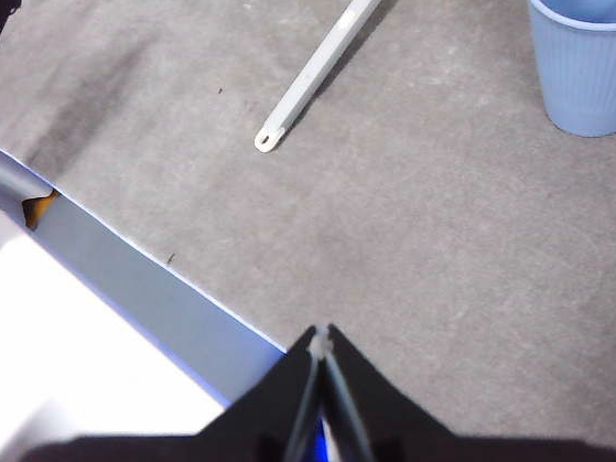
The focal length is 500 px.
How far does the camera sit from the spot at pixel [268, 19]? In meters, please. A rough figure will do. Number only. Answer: 0.46
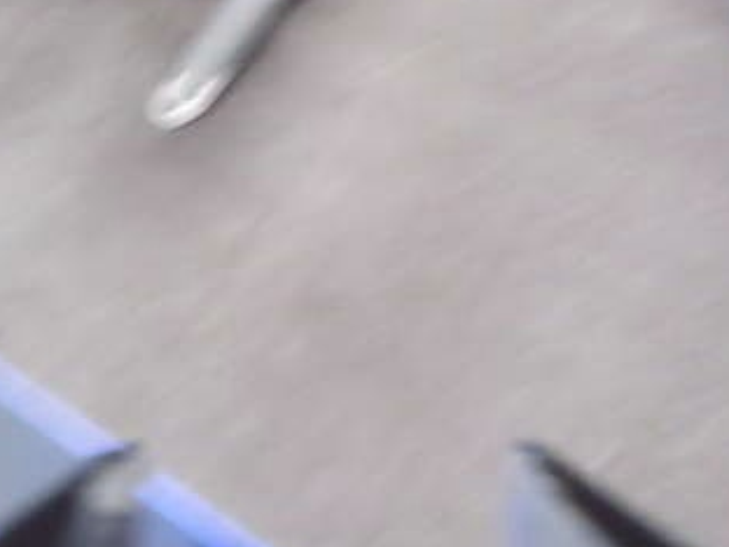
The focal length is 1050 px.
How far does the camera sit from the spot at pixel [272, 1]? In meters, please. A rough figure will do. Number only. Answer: 0.40
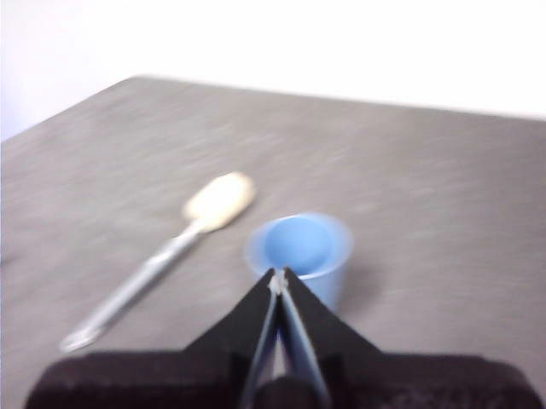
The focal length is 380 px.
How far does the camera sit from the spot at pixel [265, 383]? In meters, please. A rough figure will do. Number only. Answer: 0.09
